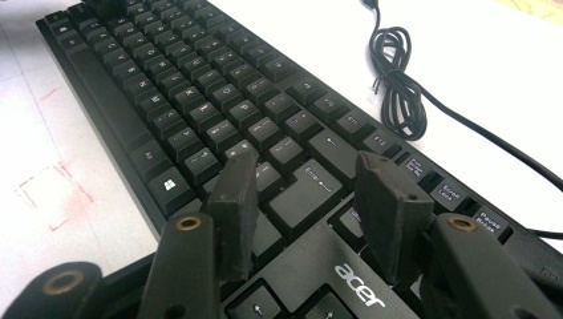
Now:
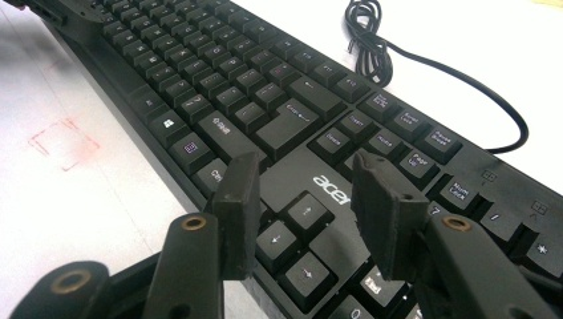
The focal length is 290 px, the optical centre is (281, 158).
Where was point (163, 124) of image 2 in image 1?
[164, 185]
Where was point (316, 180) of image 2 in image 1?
[339, 270]
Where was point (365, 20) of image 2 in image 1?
[392, 51]
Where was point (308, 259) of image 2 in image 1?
out of view
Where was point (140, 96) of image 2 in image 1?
[139, 146]
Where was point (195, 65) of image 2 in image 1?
[203, 109]
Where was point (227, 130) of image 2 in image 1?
hidden
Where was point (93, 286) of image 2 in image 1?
on the gripper
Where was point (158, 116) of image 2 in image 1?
[158, 174]
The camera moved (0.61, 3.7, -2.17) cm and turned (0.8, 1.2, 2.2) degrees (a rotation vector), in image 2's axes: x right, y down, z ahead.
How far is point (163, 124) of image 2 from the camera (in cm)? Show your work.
In image 1: (164, 185)
Lens distortion: small
With the camera's turn undone = (164, 185) rotated by (-0.8, -1.2, -2.2) degrees = (158, 194)
Disparity in y = 194 - 124 = 70 px
Pixels from centre = 194 - 158 = 36 px
Depth = (focal length * move down - pixels from centre * move ahead) / disparity = (290 * 3.7 - 36 * (-2.17)) / 70 = (1073 - (-78.12)) / 70 = 1151.12 / 70 = 16.4 cm
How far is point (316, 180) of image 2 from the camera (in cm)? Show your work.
In image 1: (339, 270)
Lens distortion: small
With the camera's turn undone = (339, 270) rotated by (-0.8, -1.2, -2.2) degrees = (337, 272)
Disparity in y = 272 - 180 = 92 px
Pixels from centre = 272 - 158 = 114 px
Depth = (focal length * move down - pixels from centre * move ahead) / disparity = (290 * 3.7 - 114 * (-2.17)) / 92 = (1073 - (-247.38)) / 92 = 1320.38 / 92 = 14.4 cm
